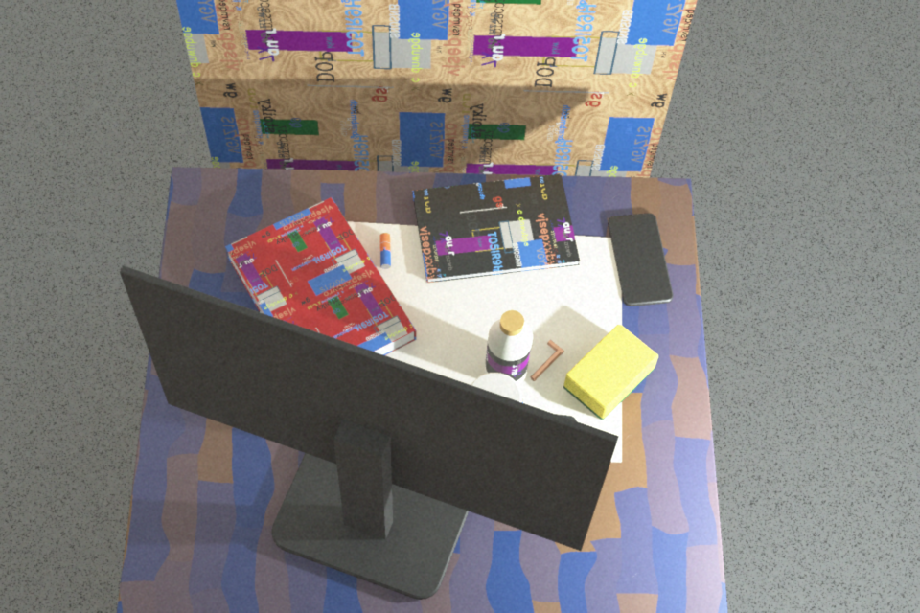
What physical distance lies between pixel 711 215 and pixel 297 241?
46.39 inches

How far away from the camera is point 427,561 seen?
1718 mm

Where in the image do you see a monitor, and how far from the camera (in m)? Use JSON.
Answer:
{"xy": [372, 439], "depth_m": 1.501}

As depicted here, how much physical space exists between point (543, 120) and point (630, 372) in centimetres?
63.5

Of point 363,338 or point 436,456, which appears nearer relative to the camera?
point 436,456

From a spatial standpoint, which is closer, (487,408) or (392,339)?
(487,408)

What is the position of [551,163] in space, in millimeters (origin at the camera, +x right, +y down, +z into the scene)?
(157, -246, 2420)

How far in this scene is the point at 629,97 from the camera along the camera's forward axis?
2.25 m

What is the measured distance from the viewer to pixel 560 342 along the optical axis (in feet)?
6.16

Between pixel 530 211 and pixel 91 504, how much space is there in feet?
3.43

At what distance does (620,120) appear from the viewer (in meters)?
2.31

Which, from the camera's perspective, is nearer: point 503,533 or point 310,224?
point 503,533

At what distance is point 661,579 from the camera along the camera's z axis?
1.73 meters

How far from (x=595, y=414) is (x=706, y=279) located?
100.4 cm

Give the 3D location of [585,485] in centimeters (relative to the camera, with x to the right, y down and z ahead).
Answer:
(12.7, 18.2, 143.2)

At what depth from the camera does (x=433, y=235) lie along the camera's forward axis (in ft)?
6.36

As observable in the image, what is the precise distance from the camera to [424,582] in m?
1.71

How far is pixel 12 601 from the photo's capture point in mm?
2416
